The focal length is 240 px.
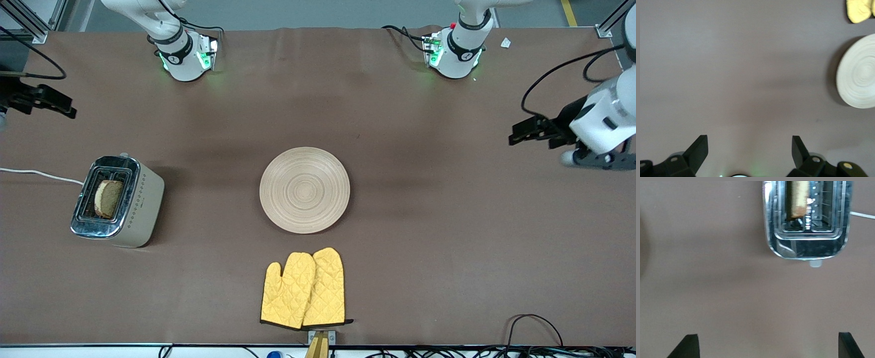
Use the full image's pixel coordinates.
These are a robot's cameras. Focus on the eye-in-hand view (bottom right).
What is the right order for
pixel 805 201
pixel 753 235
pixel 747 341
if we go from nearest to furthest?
pixel 805 201 → pixel 753 235 → pixel 747 341

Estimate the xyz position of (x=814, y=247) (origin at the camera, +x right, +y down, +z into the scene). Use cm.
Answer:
(10.3, -3.9, 42.1)

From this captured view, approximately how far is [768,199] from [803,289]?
12.44 inches

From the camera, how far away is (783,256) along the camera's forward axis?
431 millimetres

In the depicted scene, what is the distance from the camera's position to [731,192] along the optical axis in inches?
22.63

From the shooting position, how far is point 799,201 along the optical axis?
0.398 metres

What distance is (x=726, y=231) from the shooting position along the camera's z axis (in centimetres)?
60.7

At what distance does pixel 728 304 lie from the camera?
67.2 cm

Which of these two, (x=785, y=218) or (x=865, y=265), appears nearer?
(x=785, y=218)

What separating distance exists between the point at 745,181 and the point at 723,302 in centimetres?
32.6

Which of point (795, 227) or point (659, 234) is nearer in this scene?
point (795, 227)

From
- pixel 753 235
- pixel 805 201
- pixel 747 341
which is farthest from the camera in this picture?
pixel 747 341

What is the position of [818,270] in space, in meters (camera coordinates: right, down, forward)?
(0.164, 0.003, 0.622)

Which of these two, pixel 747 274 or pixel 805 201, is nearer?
pixel 805 201

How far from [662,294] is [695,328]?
0.432ft

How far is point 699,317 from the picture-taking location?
69.1 centimetres

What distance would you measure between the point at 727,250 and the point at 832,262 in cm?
27.6

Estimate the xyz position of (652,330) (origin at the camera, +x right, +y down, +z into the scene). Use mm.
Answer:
(-293, 170, 715)

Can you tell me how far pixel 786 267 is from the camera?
626 millimetres

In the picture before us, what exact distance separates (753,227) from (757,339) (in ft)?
1.070

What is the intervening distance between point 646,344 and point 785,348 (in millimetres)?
398

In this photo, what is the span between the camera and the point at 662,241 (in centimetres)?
63.0

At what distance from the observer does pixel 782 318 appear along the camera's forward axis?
67.4 centimetres
